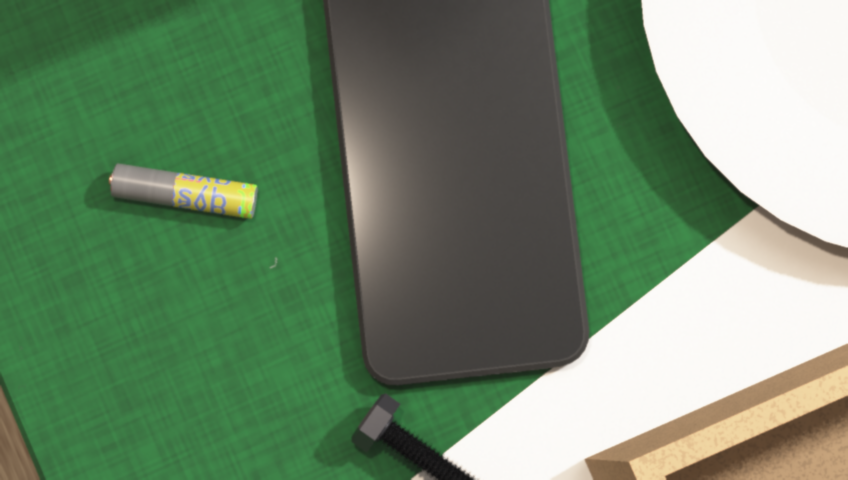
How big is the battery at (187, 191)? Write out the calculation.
Real span ≈ 4.5 cm
Edge pixels: (109, 179), (255, 202)
Span in pixels = √((255 − 109)² + (202 − 179)²) = 148 px
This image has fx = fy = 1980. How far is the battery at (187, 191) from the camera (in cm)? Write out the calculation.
Distance from the camera = focal length × real span / span in pixels = 1980 × 4.5 / 148 = 60.2 cm
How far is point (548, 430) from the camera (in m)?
0.61
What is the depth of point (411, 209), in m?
0.61
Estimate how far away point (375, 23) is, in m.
0.61
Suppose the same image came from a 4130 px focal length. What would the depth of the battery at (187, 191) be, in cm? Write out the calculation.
Distance from the camera = focal length × real span / span in pixels = 4130 × 4.5 / 148 = 125.6 cm
